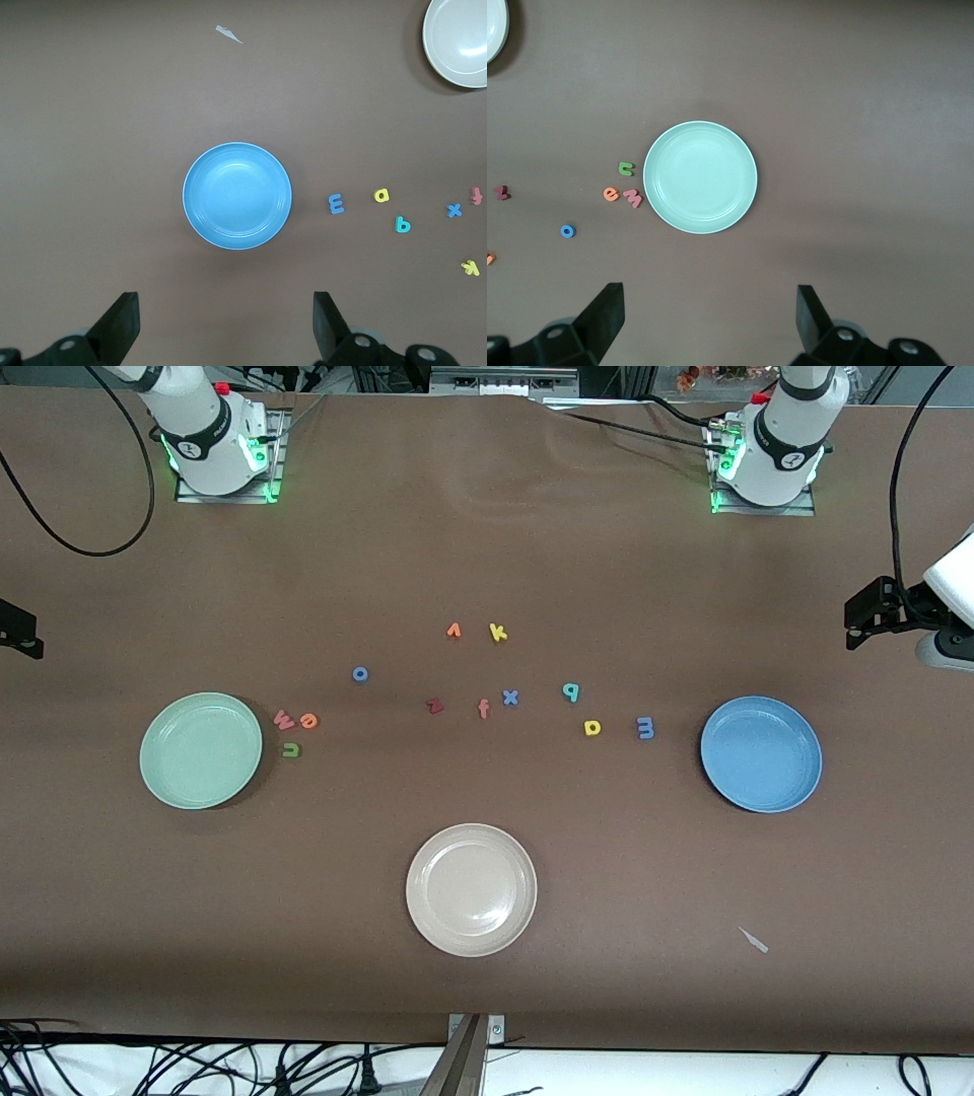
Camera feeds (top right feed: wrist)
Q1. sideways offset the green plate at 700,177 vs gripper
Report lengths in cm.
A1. 4 cm left.

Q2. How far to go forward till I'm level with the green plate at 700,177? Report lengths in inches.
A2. 15 in along the approach axis.

